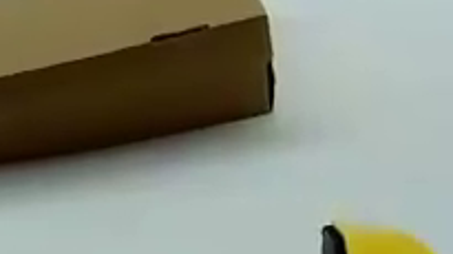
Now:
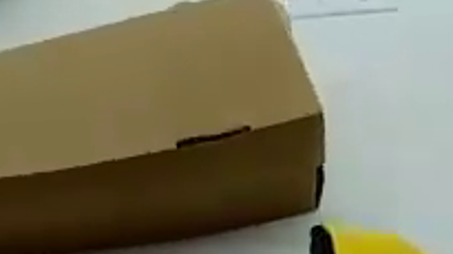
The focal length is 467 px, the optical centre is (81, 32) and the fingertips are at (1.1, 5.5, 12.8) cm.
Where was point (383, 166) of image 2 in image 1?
[334, 94]
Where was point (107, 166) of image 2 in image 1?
[92, 62]
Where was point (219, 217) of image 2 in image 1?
[187, 116]
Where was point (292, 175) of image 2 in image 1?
[247, 77]
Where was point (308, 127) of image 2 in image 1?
[256, 28]
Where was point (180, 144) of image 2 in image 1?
[153, 40]
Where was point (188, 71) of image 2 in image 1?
out of view
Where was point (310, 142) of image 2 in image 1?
[259, 44]
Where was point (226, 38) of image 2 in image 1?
out of view
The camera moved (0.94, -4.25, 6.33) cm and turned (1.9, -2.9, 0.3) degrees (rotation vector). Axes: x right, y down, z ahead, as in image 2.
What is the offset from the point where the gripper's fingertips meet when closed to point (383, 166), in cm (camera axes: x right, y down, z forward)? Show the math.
In image 1: (334, 94)
Lens distortion: too large to triangulate
Depth ≈ 26.2 cm
Right of the camera ≈ 20.7 cm
Down from the camera ≈ 9.3 cm
From the fingertips = (right, down, depth) − fingertips = (20.7, 9.3, 26.2) − (1.1, 5.5, 12.8) = (19.6, 3.8, 13.4) cm
Between the fingers? no
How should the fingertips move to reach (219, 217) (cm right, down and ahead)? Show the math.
In image 1: (187, 116)
Lens distortion: too large to triangulate
Depth ≈ 26.5 cm
Right of the camera ≈ 8.6 cm
Down from the camera ≈ 11.6 cm
From the fingertips = (right, down, depth) − fingertips = (8.6, 11.6, 26.5) − (1.1, 5.5, 12.8) = (7.5, 6.1, 13.7) cm
Between the fingers? no
